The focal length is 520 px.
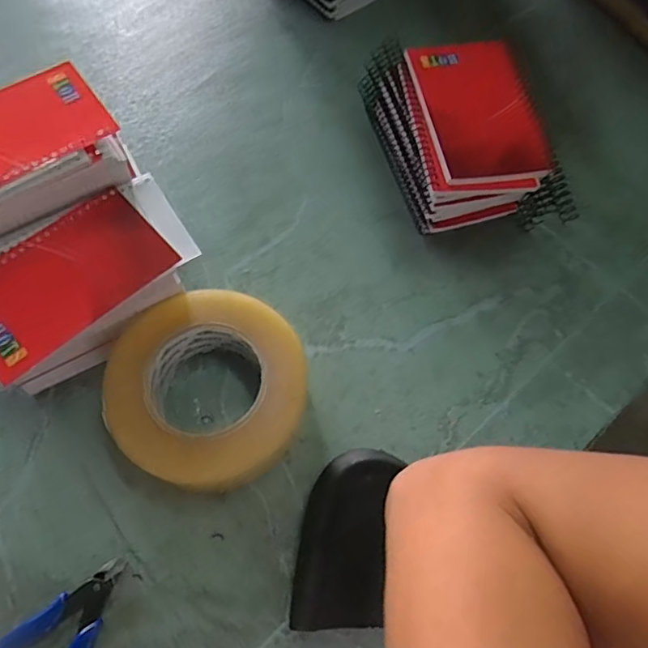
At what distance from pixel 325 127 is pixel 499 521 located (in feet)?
1.345

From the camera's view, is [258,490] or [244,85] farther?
[244,85]

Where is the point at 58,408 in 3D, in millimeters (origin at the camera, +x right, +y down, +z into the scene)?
(-194, 62, 383)

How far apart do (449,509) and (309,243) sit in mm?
293

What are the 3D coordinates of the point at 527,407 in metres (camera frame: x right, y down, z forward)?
(0.153, 0.062, 0.392)

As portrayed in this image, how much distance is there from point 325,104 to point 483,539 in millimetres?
444

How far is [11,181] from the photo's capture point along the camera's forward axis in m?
0.324

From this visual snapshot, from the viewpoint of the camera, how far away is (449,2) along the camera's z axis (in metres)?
0.591

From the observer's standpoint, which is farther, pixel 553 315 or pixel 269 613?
pixel 553 315

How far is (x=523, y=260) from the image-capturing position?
443 mm

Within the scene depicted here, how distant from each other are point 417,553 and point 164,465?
0.190 m

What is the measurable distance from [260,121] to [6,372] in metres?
0.321

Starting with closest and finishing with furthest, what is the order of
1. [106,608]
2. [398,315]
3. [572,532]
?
[572,532], [106,608], [398,315]

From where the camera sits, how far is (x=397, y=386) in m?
0.397

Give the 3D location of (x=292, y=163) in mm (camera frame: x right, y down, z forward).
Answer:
(-28, -146, 477)

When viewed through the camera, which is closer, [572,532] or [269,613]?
[572,532]

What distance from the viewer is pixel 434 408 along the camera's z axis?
393 mm

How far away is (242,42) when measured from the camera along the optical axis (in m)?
0.553

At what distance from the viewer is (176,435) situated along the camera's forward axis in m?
0.330

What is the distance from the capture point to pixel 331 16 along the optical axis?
0.559 metres

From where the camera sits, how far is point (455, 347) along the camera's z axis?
410 mm

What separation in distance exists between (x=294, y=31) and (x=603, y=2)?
33.2 centimetres

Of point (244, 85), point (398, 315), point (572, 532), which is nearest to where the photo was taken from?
point (572, 532)
